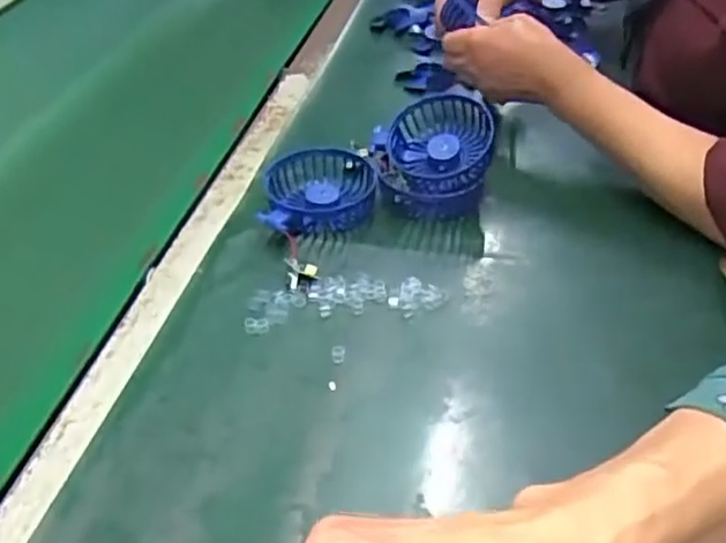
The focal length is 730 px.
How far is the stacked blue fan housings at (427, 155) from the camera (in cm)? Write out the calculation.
Edge pixels: (434, 94), (434, 220)
Real size: about 10.7 cm
Size in the image = 220 - 94 = 126 px
Distance from the camera = focal length * real size / size in the image = 730 * 10.7 / 126 = 62.0 cm
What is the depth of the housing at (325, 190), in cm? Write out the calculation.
Edge pixels: (265, 190), (378, 190)
Real size: about 9.4 cm
Size in the image = 378 - 265 = 113 px
Distance from the camera = focal length * real size / size in the image = 730 * 9.4 / 113 = 60.7 cm
